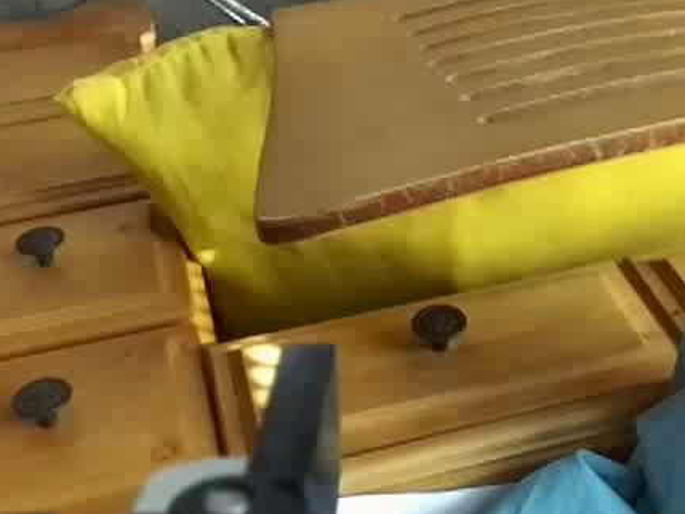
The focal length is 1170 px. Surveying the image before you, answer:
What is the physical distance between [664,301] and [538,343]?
3.24 inches

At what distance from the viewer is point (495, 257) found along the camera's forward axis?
0.722m

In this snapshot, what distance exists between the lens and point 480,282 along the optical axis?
729 millimetres

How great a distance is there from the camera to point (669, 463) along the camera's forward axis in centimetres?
54.7

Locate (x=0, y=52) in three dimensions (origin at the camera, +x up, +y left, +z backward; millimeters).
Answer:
(194, 321, -1139)

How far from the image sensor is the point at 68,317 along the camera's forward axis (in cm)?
74.1

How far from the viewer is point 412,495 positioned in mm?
587

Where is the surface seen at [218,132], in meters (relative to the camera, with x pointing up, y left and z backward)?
(0.079, 0.077, -0.748)

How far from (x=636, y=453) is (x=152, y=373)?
27.6cm

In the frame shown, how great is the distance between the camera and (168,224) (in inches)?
32.41

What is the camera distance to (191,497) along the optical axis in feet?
0.383

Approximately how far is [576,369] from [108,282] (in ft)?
1.022

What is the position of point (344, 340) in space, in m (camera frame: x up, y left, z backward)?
(-0.048, -0.002, -0.677)

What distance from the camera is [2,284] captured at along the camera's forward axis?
78.2cm

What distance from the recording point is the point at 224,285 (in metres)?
0.765
